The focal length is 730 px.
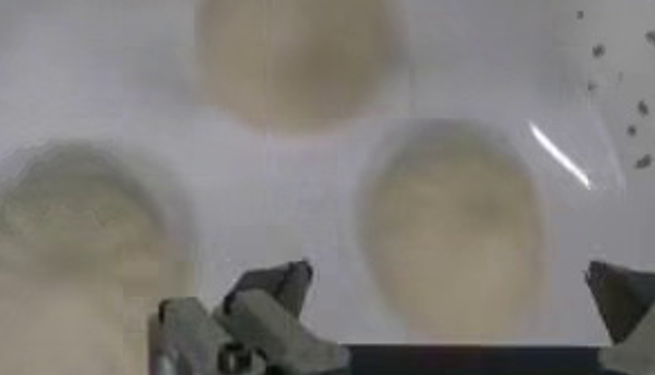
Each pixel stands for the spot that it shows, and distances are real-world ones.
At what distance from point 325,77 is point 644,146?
6.77 inches

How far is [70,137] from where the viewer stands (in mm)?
303

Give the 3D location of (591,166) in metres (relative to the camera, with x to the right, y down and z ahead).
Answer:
(0.128, -0.010, 0.342)

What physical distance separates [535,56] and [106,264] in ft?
0.679

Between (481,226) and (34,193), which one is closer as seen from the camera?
(34,193)

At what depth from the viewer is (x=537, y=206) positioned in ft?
1.125

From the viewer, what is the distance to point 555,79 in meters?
0.334

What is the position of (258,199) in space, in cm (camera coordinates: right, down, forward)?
(-2.8, 0.4, 32.1)

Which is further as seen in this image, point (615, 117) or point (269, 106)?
point (615, 117)

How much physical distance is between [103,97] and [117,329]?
0.303 feet

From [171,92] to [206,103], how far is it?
0.015 meters

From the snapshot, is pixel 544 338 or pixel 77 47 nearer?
pixel 77 47

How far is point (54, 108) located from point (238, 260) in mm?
95

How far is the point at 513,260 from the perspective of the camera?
342 millimetres

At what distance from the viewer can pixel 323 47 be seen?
0.323 metres

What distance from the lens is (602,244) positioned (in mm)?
347

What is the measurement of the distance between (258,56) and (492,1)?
0.111 metres

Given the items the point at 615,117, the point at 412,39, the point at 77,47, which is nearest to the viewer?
the point at 77,47

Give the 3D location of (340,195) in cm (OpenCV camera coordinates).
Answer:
(0.7, 0.3, 32.8)

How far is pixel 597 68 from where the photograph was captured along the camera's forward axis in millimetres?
359

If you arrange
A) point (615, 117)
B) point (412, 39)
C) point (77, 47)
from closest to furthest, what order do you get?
point (77, 47)
point (412, 39)
point (615, 117)

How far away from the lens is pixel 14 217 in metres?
0.300

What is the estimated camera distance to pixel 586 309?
1.137 feet
